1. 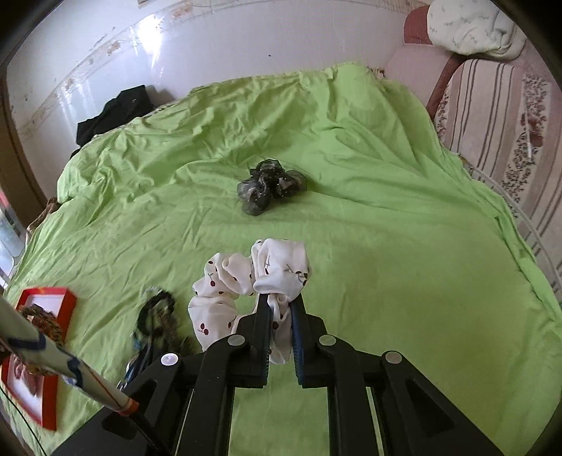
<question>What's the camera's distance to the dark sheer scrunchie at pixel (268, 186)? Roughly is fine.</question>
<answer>31 centimeters</answer>
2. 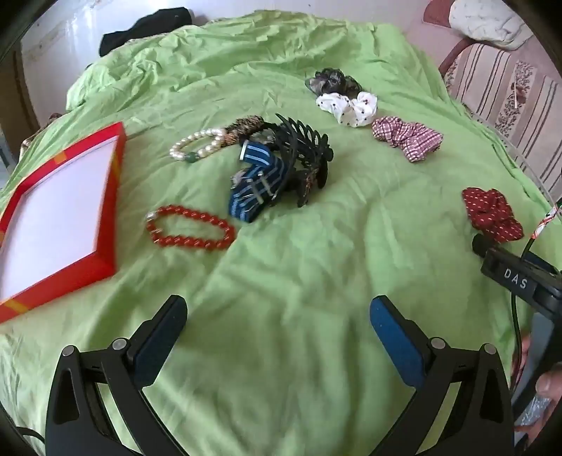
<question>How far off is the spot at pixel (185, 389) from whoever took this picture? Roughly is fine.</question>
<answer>8 centimeters</answer>
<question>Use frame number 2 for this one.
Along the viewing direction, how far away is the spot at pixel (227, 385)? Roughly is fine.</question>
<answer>9 centimeters</answer>
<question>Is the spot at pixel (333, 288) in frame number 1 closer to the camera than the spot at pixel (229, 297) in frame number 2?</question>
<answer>no</answer>
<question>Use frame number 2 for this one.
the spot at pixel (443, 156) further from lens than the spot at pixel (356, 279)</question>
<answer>yes</answer>
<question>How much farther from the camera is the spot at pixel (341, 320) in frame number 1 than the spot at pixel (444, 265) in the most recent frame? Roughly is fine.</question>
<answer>6 centimeters</answer>
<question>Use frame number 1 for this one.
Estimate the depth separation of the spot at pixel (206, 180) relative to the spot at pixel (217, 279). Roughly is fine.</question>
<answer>26 centimeters</answer>
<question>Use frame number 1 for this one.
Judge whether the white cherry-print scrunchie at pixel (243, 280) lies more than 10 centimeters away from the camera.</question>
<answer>yes</answer>
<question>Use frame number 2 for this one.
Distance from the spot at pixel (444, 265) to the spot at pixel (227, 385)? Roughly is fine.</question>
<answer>17 centimeters</answer>
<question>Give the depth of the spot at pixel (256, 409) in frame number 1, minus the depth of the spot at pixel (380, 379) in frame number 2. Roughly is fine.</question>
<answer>6 centimeters</answer>
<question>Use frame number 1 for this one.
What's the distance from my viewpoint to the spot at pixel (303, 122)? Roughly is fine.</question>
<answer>38 centimeters</answer>
